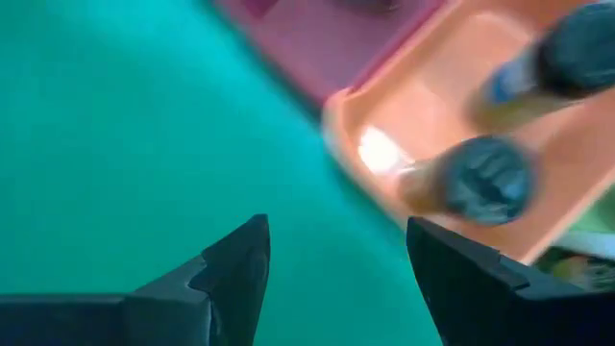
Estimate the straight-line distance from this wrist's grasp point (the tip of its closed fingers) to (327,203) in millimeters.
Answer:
149

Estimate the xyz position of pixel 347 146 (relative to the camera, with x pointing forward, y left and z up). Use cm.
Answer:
(19.3, -2.2, 1.8)

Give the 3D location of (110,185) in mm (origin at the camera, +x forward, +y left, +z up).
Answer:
(276, 182, -10)

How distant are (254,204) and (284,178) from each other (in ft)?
0.112

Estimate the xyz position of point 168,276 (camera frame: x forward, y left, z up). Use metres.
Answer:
(0.063, 0.029, -0.021)

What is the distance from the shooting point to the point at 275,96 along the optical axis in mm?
271

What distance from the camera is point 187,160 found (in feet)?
0.893

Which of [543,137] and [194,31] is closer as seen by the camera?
[543,137]

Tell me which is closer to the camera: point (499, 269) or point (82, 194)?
point (499, 269)

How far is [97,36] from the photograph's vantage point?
0.292m

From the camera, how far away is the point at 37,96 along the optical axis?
11.46 inches

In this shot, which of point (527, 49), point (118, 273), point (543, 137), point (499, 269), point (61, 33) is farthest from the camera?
point (61, 33)

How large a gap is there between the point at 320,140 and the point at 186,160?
119mm

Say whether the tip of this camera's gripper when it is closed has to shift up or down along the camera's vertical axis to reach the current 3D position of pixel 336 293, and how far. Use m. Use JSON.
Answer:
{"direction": "down", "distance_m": 0.077}

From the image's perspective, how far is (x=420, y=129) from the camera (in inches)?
9.97

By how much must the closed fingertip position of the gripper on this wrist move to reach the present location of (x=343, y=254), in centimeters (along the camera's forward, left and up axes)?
(14.3, -1.5, -4.6)

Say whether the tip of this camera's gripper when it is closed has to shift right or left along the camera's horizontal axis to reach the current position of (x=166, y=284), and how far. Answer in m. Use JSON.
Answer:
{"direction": "left", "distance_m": 0.038}

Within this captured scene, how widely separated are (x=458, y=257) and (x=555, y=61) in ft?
0.432

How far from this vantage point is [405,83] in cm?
25.6

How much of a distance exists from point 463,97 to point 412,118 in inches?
1.75

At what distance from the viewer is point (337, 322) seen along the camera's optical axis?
0.248 m

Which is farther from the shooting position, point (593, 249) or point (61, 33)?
point (61, 33)

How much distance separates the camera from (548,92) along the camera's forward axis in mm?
163

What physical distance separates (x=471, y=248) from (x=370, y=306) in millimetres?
189

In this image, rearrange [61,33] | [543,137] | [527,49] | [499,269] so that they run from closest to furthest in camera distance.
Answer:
[499,269] → [527,49] → [543,137] → [61,33]

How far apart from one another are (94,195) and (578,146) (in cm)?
38.1

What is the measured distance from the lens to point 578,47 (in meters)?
0.145
